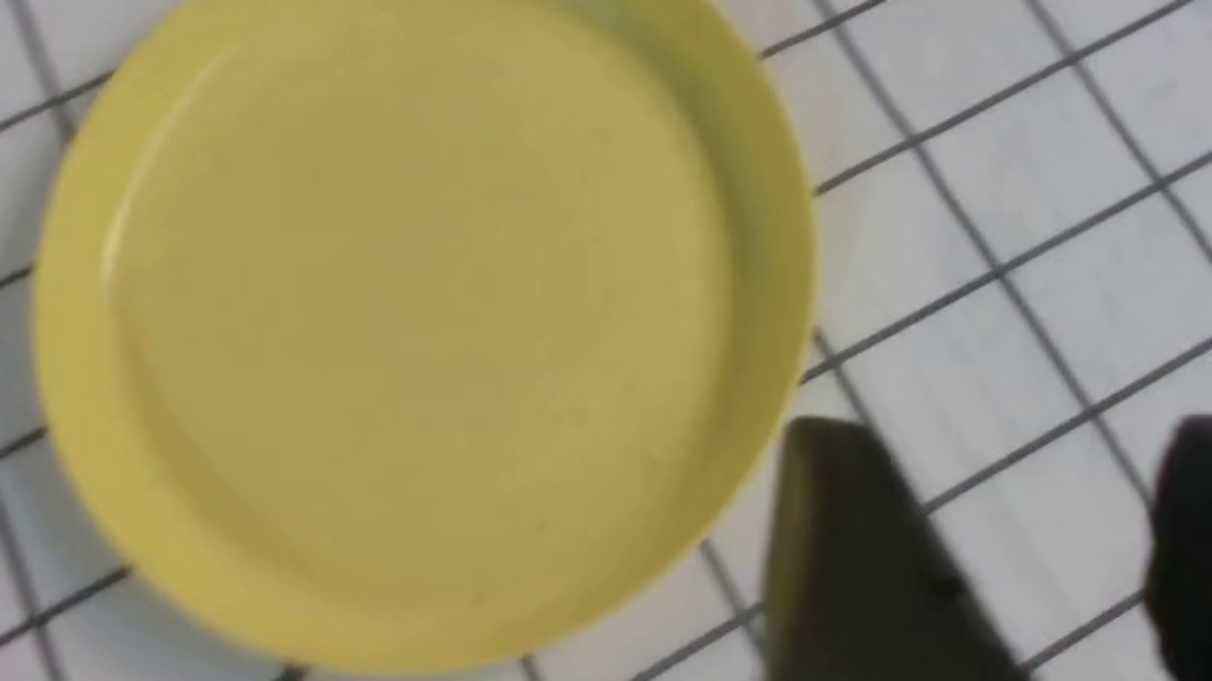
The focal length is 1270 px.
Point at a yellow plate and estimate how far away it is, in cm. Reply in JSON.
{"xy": [424, 271], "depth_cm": 32.7}
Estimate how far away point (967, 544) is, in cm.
29.9
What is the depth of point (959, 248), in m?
0.32
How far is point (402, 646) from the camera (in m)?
0.29
